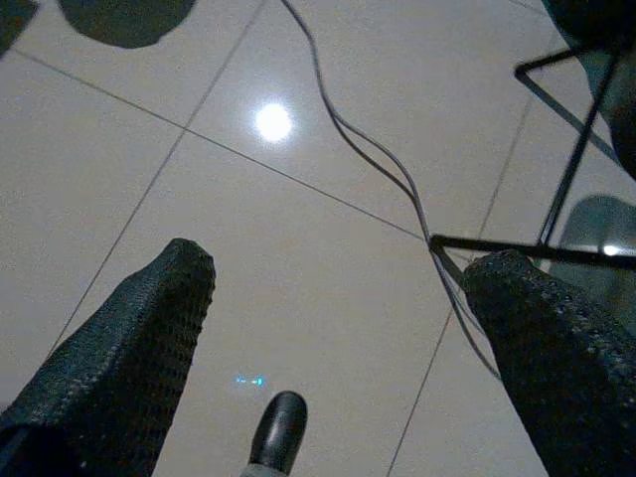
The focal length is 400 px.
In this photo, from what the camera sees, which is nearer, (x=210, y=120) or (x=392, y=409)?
(x=392, y=409)

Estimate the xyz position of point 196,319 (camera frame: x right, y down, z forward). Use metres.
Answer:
(-0.027, 0.019, 0.090)

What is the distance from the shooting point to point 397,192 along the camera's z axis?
2.414 feet

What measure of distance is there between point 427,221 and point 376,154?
0.519 ft

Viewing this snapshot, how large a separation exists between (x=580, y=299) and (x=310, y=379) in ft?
2.037

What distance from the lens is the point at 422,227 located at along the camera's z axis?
739 mm

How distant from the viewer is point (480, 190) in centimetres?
74.9

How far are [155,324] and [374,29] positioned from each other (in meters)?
0.872

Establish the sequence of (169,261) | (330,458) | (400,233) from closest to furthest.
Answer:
1. (169,261)
2. (330,458)
3. (400,233)

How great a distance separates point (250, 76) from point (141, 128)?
0.228 metres

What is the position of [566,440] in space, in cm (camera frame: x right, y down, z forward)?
(4.2, 3.5, 6.7)

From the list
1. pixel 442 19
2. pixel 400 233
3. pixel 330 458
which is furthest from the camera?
pixel 442 19

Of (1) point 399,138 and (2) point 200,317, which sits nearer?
(2) point 200,317

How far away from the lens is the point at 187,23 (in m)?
0.793

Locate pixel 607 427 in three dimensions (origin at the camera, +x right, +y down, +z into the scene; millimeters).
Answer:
(43, 29, 59)

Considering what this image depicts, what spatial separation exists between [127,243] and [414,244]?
498mm

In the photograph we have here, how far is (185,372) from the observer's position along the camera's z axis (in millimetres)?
84

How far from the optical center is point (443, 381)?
0.678 metres

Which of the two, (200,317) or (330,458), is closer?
(200,317)

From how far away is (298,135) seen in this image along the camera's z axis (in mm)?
748

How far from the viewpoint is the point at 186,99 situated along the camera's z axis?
2.469 ft

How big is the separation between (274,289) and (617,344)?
632 millimetres

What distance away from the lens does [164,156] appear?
722 mm
